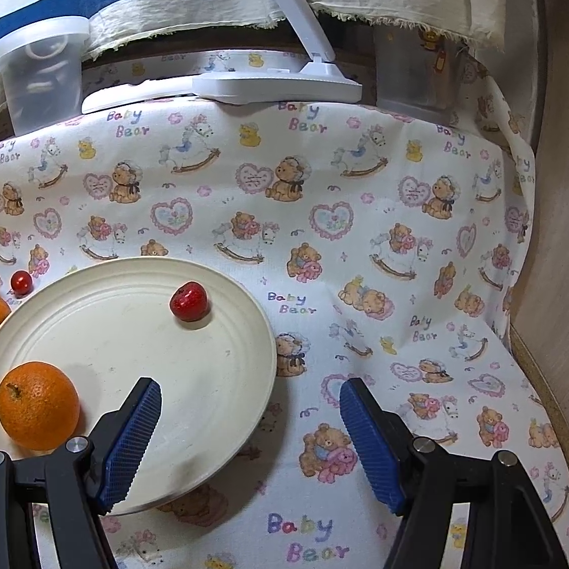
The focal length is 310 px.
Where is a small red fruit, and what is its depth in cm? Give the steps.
Pixel: (190, 302)
Endpoints: (173, 314), (205, 292)
Apparent span = √((205 − 173)² + (314 − 292)²) = 39 px
Actual span ≈ 2.6 cm
Distance from the camera = focal length × actual span / apparent span = 310 × 2.6 / 39 = 20.7 cm
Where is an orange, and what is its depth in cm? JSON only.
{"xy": [36, 398], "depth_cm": 12.0}
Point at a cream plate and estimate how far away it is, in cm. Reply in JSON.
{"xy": [103, 323], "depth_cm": 21.0}
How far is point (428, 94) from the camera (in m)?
0.186
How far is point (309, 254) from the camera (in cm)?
25.9
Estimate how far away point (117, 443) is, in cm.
7.3
